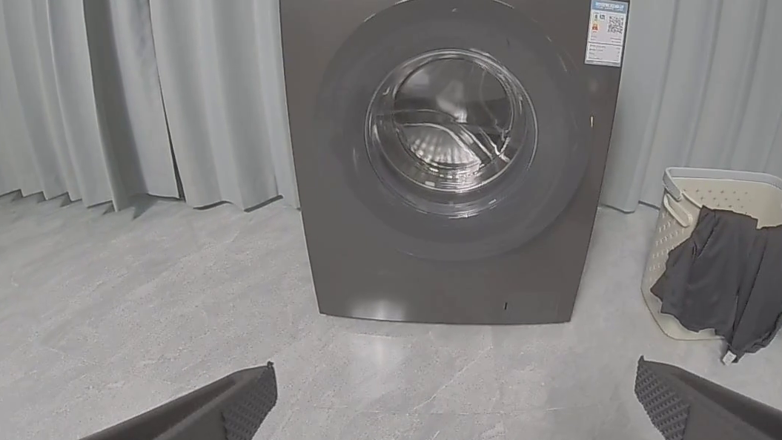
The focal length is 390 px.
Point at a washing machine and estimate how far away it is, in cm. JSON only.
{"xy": [454, 121], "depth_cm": 67.3}
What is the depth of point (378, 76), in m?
0.619
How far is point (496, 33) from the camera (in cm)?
56.9
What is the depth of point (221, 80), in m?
1.105
